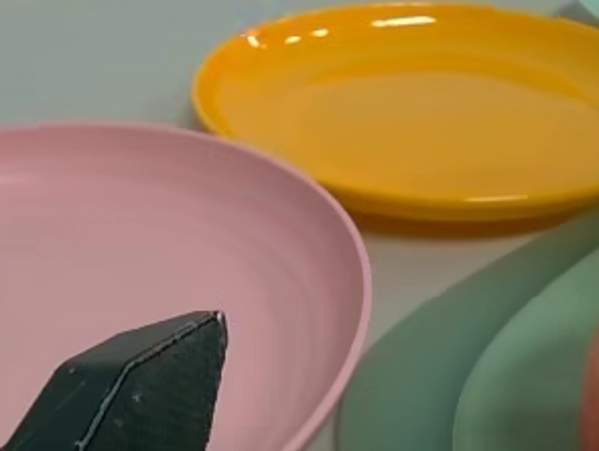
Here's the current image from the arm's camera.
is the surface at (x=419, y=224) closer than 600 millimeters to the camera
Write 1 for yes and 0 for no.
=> 1
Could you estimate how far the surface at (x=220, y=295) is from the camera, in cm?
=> approximately 22.2 centimeters
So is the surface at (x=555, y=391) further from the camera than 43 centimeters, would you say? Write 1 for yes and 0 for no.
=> 0
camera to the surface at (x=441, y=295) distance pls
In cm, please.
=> approximately 21.8 centimeters
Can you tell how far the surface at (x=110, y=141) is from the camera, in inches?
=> approximately 11.2 inches
